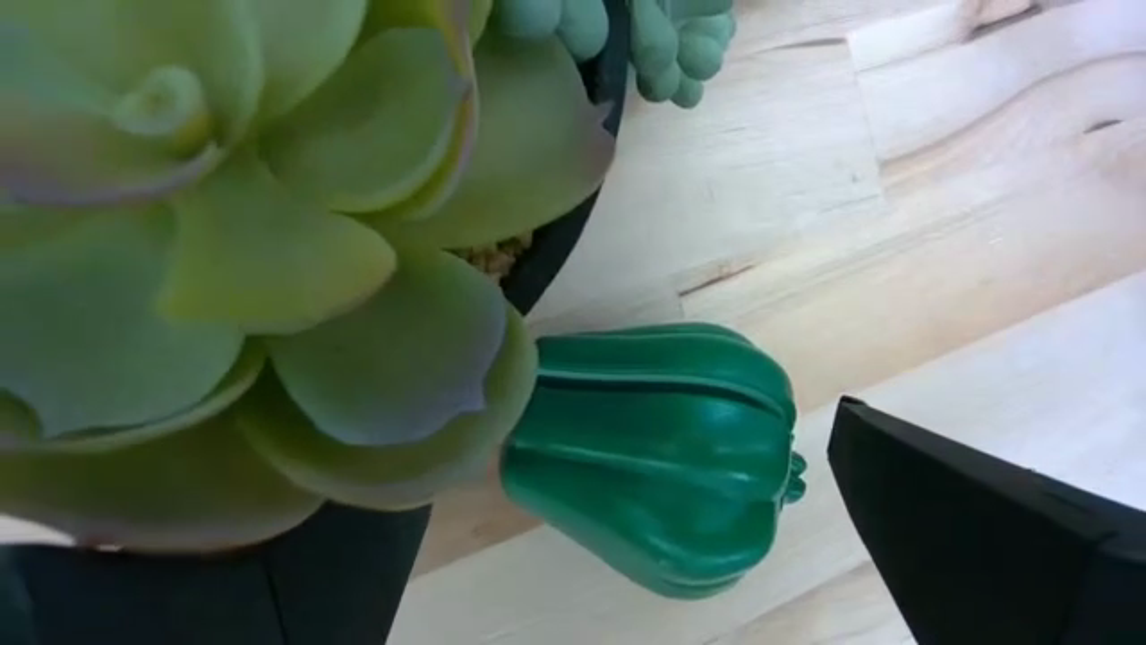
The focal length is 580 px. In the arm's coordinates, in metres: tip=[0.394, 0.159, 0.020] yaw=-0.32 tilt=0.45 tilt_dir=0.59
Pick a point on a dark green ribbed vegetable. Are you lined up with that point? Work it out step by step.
Dark green ribbed vegetable: pixel (654, 455)
Where the gripper would land: (632, 429)
Gap right in the picture ≈ -0.001 m
Gap up in the picture ≈ -0.003 m
Picture right, in the arm's axes = (cos(yaw), sin(yaw)) = (cos(-0.32), sin(-0.32)) = (0.949, -0.315)
Picture up, in the arm's axes = (-sin(yaw), cos(yaw)) = (0.315, 0.949)
Move = gap right × picture right + gap up × picture up = -0.001 × (0.949, -0.315) + (-0.003) × (0.315, 0.949) = (-0.002, -0.003) m
New position = tip + move = (0.394, 0.159) + (-0.002, -0.003) = (0.392, 0.156) m
Length of the move = √((-0.002)² + (-0.003)²) = 0.004 m
Lined up (within 0.02 m)? 0.004 < 0.02, so yes
